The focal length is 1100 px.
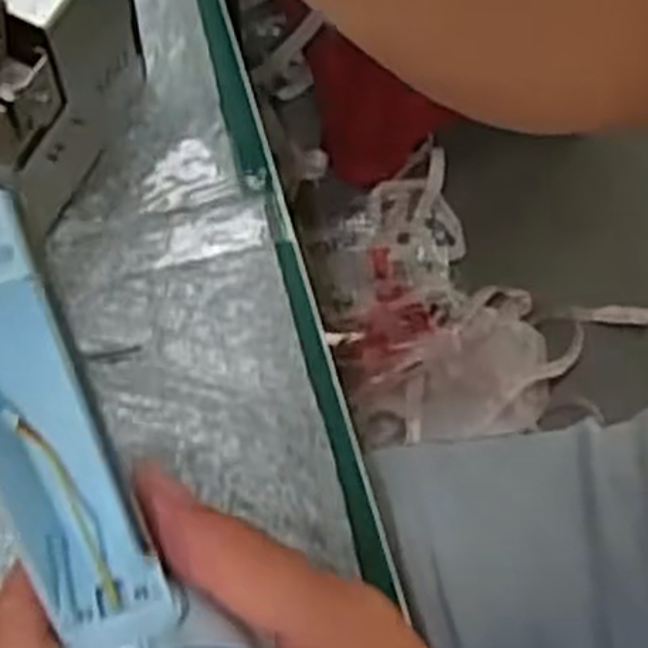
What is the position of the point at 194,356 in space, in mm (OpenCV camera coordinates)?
(-39, 10, 337)

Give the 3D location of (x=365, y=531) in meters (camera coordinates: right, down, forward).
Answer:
(0.012, 0.058, 0.316)

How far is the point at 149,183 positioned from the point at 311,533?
0.425 ft

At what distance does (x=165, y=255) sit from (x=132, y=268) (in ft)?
0.04

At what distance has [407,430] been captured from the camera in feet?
3.52

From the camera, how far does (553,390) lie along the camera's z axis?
1.09 m

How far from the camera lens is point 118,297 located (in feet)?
1.13

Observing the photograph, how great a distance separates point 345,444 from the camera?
0.33m

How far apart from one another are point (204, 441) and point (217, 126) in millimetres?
113

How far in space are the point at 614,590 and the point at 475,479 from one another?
0.08 meters

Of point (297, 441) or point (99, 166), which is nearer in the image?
point (297, 441)

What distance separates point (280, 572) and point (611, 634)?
241 mm

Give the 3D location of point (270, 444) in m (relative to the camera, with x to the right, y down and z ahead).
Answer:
(-0.016, 0.035, 0.321)

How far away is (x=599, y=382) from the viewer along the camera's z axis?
1.10 m

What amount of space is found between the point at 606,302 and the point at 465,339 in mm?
150

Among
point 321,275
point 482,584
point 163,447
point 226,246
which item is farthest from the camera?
point 321,275

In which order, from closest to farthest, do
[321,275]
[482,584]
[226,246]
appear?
[226,246] < [482,584] < [321,275]

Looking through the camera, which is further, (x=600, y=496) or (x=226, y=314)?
(x=600, y=496)

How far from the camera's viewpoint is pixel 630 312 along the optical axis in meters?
1.13

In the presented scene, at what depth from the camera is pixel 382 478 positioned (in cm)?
52.3

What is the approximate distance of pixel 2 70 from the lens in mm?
294

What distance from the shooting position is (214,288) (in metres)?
0.35

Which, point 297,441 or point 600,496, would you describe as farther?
point 600,496
